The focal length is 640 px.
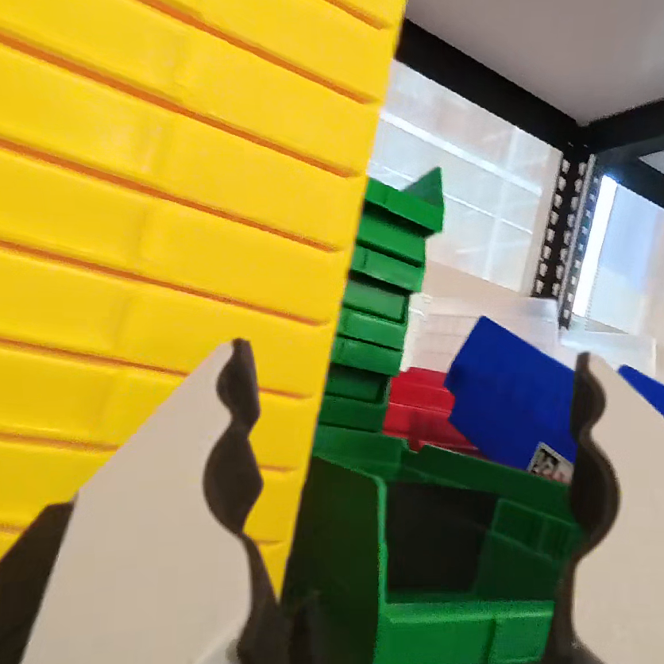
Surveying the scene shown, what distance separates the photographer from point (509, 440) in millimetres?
493

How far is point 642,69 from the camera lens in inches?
35.44

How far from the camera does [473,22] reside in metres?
0.914

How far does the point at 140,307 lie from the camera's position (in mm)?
203

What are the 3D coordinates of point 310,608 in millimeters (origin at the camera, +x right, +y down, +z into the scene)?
(-9, 127, 276)

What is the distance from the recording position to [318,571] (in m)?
0.283

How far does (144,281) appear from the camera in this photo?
0.670 ft

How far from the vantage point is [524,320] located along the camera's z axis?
777 mm

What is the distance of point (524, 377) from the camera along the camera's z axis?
487mm

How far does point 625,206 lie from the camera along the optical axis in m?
1.239
